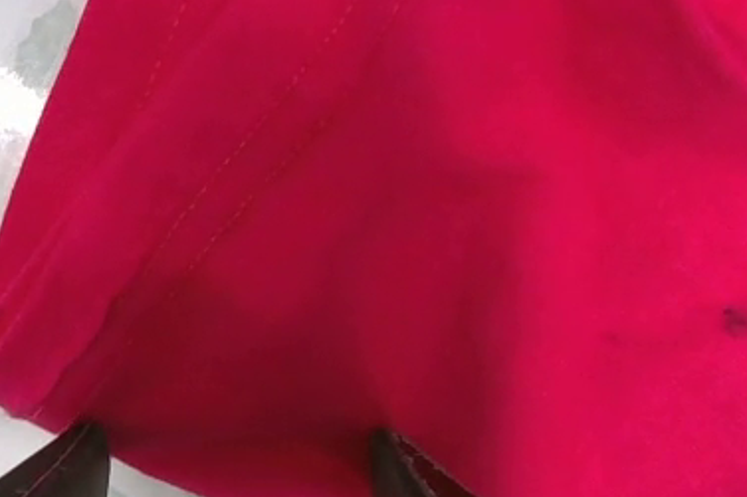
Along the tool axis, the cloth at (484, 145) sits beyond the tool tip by 0.9 in.
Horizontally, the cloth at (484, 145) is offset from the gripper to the right.
